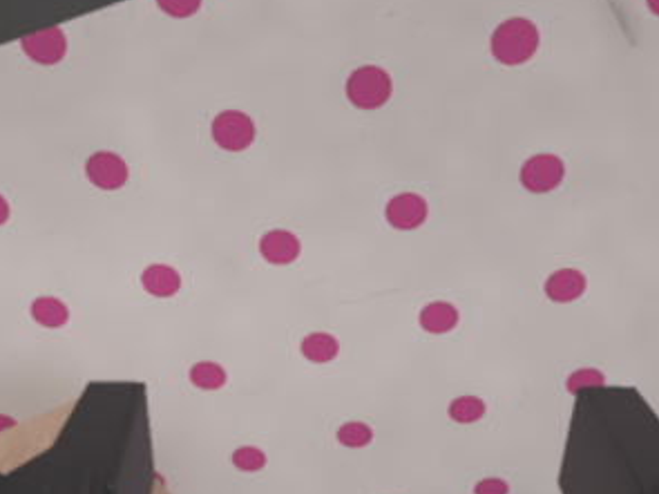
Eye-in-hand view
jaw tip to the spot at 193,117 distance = 78 millimetres
